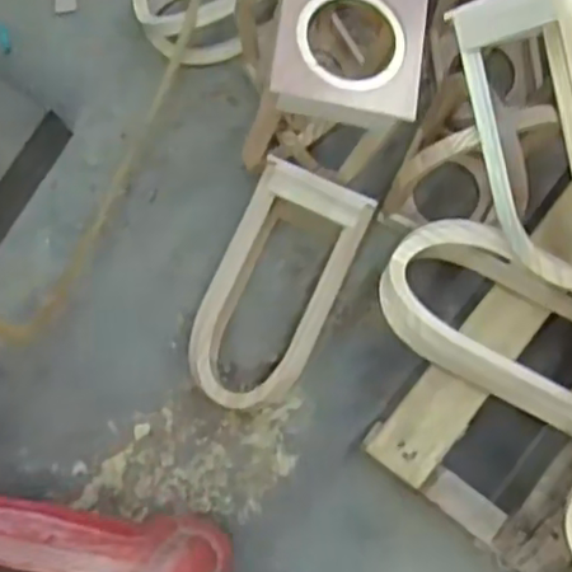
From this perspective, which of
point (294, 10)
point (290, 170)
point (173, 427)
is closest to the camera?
point (294, 10)

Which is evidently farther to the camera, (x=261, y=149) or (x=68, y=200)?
(x=68, y=200)

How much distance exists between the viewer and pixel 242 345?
924mm

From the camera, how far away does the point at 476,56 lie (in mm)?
655

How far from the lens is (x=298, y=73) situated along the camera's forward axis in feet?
2.17

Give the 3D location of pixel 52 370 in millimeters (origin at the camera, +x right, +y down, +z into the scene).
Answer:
(-270, 98, 919)

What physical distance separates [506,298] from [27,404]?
0.55m

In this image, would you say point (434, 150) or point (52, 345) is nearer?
point (434, 150)

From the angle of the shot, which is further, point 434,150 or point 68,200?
point 68,200

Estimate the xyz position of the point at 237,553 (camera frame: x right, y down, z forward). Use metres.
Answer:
(-0.055, 0.303, 0.905)

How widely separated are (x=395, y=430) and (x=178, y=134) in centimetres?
42.9

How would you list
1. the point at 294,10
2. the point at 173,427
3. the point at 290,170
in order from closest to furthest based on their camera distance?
the point at 294,10, the point at 290,170, the point at 173,427

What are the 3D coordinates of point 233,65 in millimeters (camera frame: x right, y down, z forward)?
(-64, -268, 965)

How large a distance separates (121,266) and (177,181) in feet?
0.41

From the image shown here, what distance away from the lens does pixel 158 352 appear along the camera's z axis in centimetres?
93.2

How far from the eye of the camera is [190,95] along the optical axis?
37.27 inches

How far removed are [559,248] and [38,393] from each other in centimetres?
59.8

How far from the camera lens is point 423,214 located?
954 millimetres

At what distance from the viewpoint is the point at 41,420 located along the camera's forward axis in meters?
0.92

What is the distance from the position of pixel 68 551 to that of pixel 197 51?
0.57m

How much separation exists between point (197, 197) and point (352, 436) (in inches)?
13.40

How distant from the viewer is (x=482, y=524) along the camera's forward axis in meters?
0.80

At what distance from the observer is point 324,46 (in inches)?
38.01
